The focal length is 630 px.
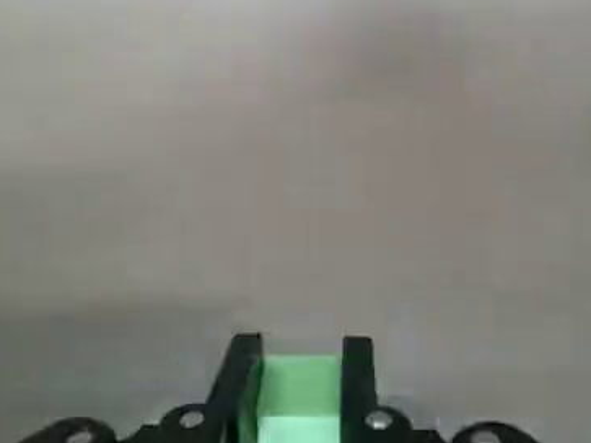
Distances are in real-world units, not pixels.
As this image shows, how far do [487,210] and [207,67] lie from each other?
0.105m

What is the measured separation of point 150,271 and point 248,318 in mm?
40

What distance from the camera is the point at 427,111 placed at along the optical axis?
19.9 centimetres

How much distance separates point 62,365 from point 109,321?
0.031 metres

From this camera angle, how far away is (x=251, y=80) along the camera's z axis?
20.5 centimetres

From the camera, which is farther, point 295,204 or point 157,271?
point 157,271

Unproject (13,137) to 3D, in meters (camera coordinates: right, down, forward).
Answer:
(-0.100, -0.030, 0.230)

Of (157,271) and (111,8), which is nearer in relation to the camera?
(111,8)

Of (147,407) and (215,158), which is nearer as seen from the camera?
(215,158)

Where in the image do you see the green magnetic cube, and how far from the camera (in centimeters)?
(298,424), 13.6 centimeters

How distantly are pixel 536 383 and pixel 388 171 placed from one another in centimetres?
9.6

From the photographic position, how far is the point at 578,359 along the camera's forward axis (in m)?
0.223

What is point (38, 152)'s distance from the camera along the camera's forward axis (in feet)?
0.756

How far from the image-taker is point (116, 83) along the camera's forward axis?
21.4cm

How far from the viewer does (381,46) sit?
0.193 m

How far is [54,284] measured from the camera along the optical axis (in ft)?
0.822

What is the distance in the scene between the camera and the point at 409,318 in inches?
8.95

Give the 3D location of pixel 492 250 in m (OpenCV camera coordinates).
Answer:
(0.068, 0.010, 0.214)
